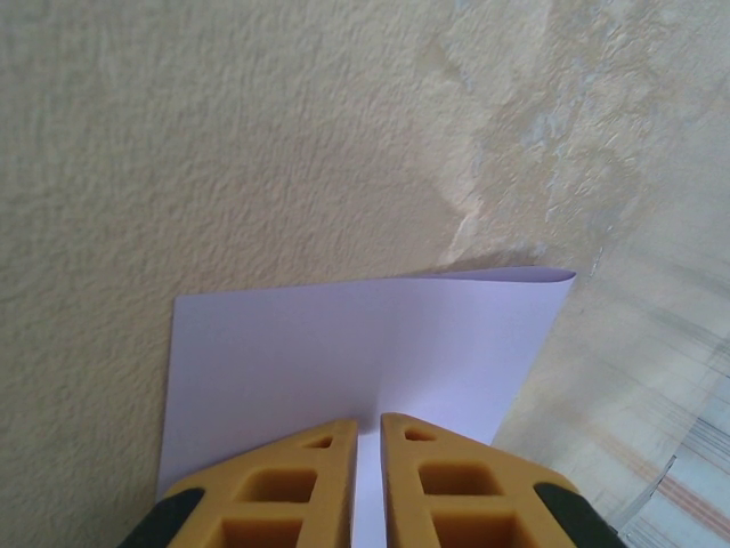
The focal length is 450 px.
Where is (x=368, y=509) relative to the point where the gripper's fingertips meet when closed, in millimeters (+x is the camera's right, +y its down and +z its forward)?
(1, 28, 22)

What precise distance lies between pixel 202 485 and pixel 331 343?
0.029 m

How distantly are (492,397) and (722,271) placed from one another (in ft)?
0.698

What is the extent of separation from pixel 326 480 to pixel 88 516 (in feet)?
0.112

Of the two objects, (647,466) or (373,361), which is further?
(647,466)

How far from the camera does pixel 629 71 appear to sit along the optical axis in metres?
0.096

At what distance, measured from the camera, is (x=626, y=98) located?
10.1 cm

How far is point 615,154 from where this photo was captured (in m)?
0.109

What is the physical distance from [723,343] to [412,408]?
0.434 metres

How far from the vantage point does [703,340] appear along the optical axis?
324 millimetres

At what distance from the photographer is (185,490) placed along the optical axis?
0.064 meters

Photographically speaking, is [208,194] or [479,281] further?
[479,281]

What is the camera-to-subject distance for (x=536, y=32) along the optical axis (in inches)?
2.88

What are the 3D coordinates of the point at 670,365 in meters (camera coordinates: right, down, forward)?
(0.201, 0.061, 0.286)

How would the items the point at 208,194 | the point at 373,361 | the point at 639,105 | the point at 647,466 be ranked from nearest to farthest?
1. the point at 208,194
2. the point at 373,361
3. the point at 639,105
4. the point at 647,466

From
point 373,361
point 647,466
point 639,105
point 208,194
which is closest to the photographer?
point 208,194

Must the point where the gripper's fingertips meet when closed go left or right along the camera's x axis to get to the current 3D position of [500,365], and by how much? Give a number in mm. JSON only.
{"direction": "right", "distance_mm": 37}

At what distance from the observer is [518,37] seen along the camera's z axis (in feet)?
0.234

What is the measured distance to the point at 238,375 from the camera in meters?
0.067

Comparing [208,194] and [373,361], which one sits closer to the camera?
[208,194]

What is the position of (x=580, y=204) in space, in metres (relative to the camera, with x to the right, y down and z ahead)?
(0.055, -0.016, 0.110)

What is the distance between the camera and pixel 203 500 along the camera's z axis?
6.1 cm

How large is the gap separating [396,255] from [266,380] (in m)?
0.030

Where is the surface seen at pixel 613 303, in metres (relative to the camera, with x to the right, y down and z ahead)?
(0.091, 0.012, 0.160)

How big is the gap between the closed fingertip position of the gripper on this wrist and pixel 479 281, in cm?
4.0

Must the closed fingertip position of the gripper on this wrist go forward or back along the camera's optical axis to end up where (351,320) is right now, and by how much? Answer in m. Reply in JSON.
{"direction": "back", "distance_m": 0.017}

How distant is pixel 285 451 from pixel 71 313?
0.136 feet
